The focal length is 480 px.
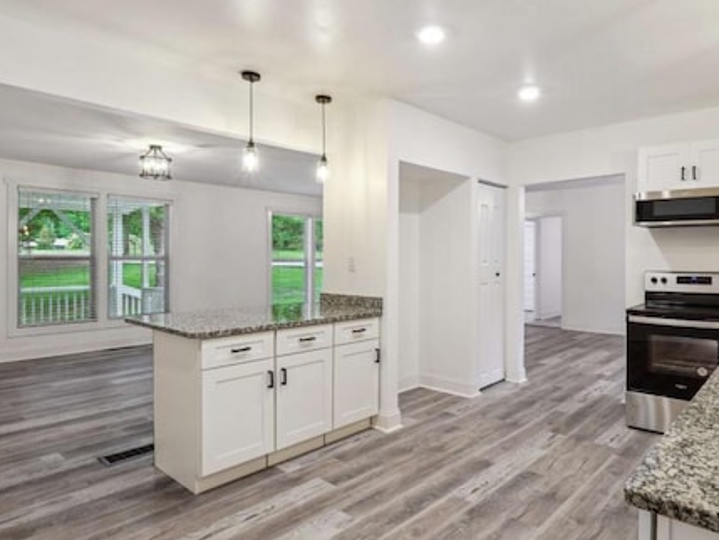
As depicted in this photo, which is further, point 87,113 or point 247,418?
point 87,113

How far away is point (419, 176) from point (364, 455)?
2529mm

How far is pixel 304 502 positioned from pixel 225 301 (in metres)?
5.85

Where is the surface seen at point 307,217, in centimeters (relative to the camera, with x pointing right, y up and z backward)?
(-90, 98, -902)

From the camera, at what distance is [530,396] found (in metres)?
4.25

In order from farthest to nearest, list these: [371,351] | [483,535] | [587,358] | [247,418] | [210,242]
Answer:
[210,242] > [587,358] > [371,351] > [247,418] > [483,535]

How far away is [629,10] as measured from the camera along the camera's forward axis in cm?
221

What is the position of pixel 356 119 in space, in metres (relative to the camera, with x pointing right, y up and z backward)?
(0.00, 1.19, -3.83)

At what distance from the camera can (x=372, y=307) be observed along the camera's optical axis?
3.69m

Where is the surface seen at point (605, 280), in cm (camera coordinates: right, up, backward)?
(406, -18, -737)

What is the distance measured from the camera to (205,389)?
8.91 feet

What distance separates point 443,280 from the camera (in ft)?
14.8

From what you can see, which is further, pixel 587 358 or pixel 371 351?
pixel 587 358

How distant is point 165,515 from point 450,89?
3130 millimetres

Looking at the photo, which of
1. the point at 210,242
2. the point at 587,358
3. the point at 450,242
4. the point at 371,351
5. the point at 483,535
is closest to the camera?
the point at 483,535

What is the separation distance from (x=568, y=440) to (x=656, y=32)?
8.59ft

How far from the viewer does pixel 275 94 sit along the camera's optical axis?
146 inches

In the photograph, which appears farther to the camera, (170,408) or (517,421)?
(517,421)

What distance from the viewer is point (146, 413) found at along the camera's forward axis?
4242 mm

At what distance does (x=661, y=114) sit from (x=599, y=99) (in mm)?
740

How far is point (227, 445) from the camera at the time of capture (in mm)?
2804

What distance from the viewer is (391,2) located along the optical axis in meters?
2.32

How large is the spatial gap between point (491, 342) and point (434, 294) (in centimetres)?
77
